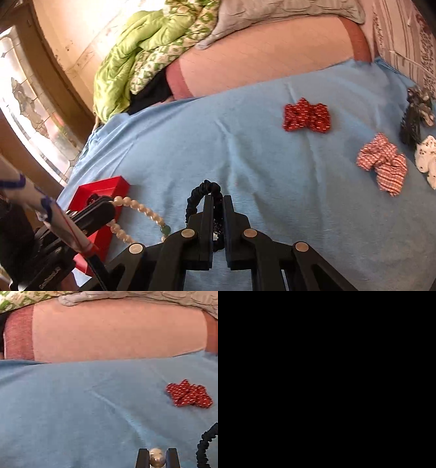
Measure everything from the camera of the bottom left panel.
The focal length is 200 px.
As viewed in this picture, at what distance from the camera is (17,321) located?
21.78 inches

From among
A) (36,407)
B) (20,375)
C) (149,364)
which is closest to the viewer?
(36,407)

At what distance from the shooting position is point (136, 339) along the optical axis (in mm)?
648

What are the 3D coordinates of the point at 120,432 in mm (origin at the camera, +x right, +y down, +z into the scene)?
(17, 85, 318)

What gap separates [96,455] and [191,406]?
0.240 m

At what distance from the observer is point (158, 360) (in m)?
0.627

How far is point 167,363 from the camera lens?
1.991 feet

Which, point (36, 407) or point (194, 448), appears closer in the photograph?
point (194, 448)

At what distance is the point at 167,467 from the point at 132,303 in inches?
24.57

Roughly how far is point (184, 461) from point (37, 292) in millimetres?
575

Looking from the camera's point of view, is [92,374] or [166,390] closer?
[166,390]

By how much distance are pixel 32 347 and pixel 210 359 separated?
0.601m

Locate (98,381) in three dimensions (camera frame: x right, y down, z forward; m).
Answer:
(-0.024, 0.005, 0.469)

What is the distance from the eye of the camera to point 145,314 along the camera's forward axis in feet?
2.129

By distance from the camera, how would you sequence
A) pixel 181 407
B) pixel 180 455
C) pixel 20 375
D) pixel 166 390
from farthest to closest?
1. pixel 20 375
2. pixel 166 390
3. pixel 181 407
4. pixel 180 455

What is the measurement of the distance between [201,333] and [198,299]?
14.1cm

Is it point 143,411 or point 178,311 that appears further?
point 178,311

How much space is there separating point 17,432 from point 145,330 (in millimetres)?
508

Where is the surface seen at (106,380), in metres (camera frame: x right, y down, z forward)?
(-0.006, 0.002, 0.479)

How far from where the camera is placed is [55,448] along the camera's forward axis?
276 mm

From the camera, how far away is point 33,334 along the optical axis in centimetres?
56.0

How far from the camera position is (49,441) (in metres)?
0.288

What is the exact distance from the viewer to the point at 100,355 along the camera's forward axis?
0.626 meters
